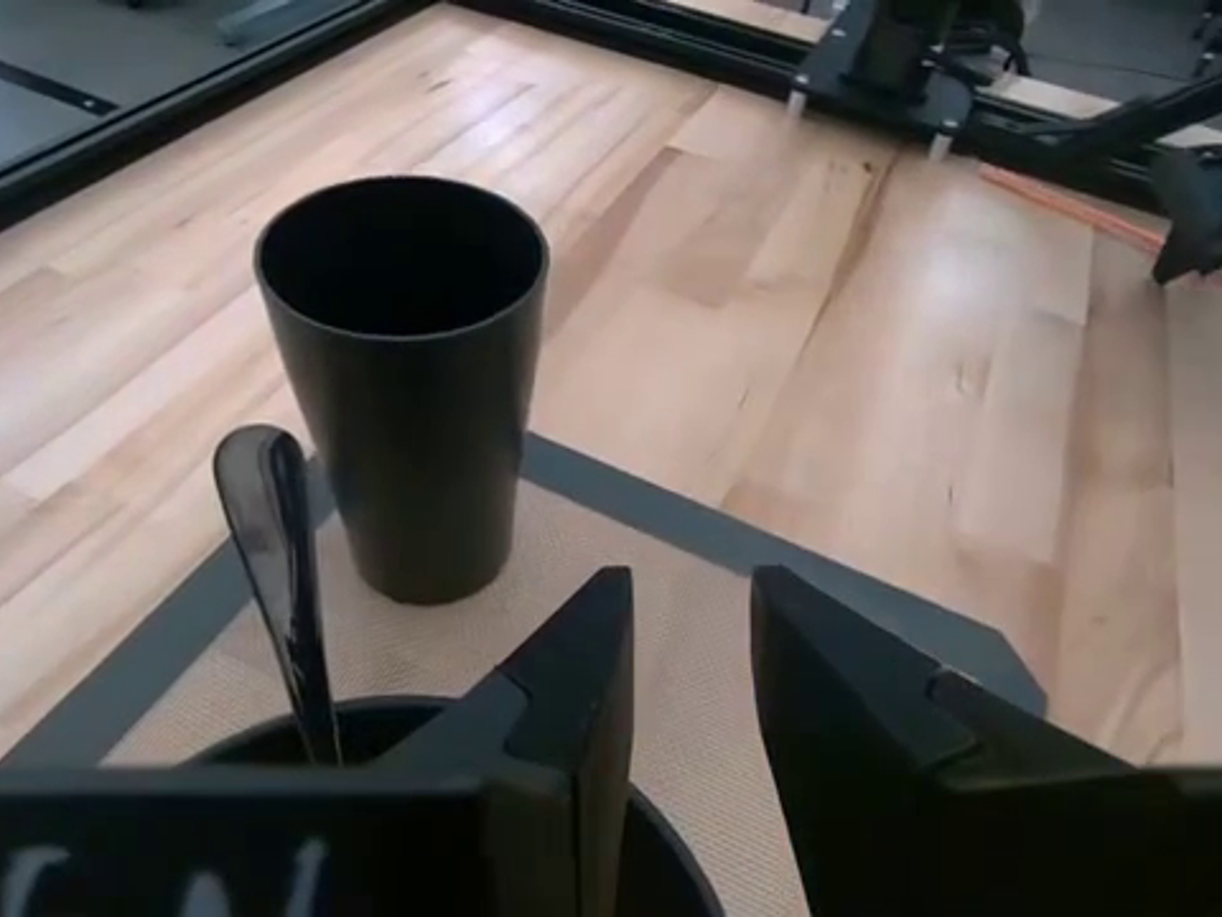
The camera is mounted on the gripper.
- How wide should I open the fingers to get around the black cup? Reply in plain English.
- For the black cup, the width is 0.069m.
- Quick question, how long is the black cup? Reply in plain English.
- Taking its longest dimension, the black cup measures about 0.140m.
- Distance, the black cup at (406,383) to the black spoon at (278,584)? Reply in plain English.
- Taking depth into account, the black cup and the black spoon are 0.058m apart.
